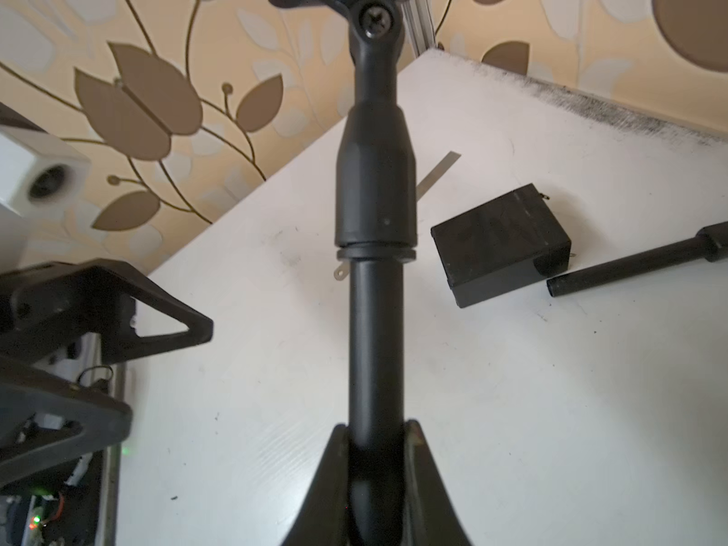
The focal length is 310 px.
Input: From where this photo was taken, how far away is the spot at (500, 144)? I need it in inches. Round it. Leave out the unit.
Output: 14
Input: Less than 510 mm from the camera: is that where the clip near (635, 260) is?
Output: yes
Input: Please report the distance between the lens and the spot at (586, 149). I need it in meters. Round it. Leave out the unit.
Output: 0.32
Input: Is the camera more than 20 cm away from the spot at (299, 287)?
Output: yes
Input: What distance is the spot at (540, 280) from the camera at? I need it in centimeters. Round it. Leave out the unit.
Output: 27
